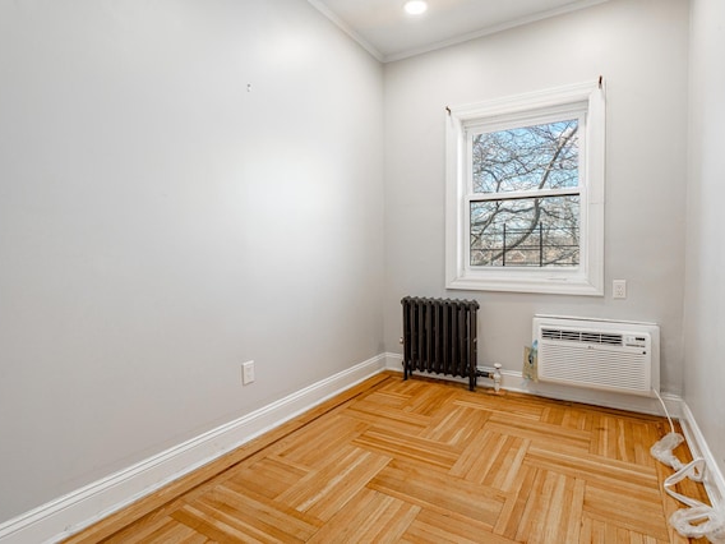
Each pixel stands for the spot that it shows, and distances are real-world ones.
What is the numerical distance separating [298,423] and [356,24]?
2884 mm

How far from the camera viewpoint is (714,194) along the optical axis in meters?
1.90

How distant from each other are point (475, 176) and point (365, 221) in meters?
0.97

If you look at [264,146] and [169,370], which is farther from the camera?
[264,146]

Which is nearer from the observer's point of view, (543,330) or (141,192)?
(141,192)

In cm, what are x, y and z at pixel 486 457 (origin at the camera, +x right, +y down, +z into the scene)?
(65, 97, 214)

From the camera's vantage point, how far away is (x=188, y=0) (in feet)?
6.67

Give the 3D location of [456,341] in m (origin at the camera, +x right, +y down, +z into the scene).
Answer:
(0.73, 0.54, 3.19)

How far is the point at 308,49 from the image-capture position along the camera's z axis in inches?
110

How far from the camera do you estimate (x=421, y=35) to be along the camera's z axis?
10.5 ft

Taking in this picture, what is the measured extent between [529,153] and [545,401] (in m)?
1.85

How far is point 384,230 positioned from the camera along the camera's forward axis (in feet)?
12.0

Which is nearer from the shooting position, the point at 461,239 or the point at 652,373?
the point at 652,373

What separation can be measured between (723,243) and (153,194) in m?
2.51

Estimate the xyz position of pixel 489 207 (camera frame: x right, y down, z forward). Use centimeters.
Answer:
(103, -52, 331)

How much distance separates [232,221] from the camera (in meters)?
2.28

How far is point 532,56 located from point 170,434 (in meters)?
3.33

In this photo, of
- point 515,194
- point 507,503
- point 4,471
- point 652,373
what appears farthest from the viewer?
point 515,194

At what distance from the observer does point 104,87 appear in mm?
1714

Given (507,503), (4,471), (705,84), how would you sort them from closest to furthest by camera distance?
(4,471) → (507,503) → (705,84)

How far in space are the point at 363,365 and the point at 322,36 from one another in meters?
2.51

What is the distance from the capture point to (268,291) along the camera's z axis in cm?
253

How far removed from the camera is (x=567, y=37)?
2.85 metres
